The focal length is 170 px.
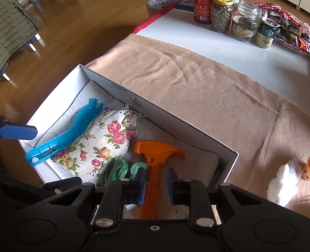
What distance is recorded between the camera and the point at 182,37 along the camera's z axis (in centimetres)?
42.6

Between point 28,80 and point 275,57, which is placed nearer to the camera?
point 275,57

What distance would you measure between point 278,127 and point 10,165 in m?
1.21

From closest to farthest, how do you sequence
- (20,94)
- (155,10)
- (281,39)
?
(281,39)
(155,10)
(20,94)

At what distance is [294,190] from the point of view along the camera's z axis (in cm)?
21.4

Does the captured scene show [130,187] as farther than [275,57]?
No

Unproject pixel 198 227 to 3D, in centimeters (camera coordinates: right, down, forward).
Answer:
(1.6, 3.7, 5.3)

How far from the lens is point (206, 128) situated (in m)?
0.30

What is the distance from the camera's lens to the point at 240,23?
0.36 meters

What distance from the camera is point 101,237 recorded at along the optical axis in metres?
0.05

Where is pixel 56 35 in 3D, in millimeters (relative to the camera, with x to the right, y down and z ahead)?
(-949, -895, 1295)

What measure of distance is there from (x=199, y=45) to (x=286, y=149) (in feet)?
1.07

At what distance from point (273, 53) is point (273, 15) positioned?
15.4cm

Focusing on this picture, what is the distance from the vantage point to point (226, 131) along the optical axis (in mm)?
293

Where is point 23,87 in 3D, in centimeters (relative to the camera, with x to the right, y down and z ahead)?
(-102.4, -32.0, 103.2)

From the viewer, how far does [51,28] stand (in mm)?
1420

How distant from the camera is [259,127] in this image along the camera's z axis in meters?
0.29

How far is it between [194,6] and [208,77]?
0.881 ft

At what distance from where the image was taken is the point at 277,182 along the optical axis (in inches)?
8.38

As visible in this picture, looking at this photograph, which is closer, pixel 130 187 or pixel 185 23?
pixel 130 187

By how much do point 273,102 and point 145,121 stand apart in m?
0.28

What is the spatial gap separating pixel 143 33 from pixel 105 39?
2.527 ft

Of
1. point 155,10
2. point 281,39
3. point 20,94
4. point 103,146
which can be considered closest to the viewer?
point 103,146
